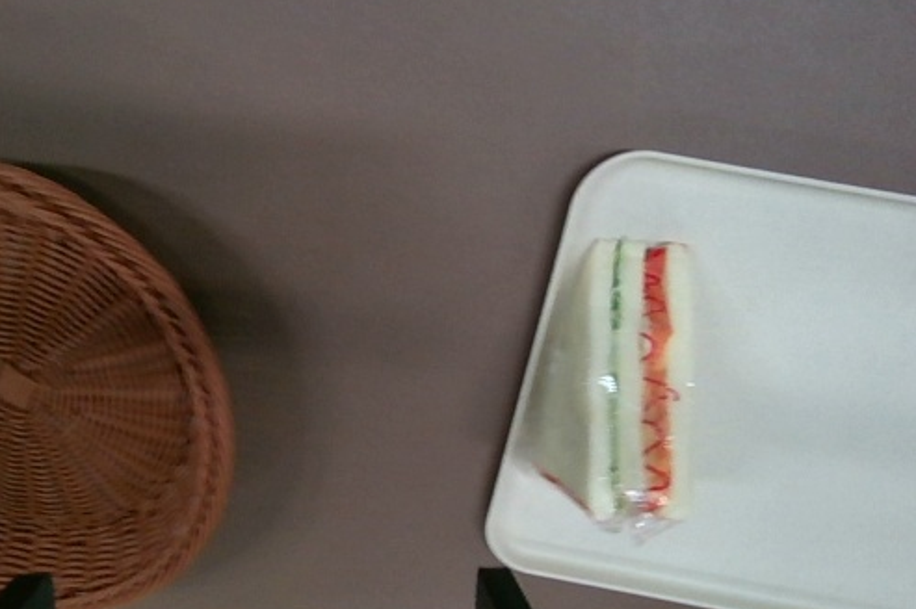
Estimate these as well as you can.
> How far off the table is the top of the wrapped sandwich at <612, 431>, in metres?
It reaches 0.10 m.
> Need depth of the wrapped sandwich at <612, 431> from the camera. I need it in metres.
That's 0.34 m.
